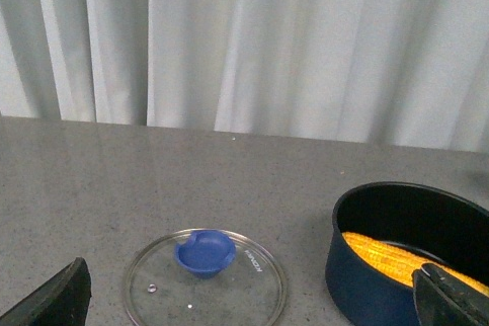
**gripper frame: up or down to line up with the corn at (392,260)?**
down

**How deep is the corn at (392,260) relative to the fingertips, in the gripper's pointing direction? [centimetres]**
24.8 centimetres

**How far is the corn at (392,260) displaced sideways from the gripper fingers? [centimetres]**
right by 18.0 centimetres

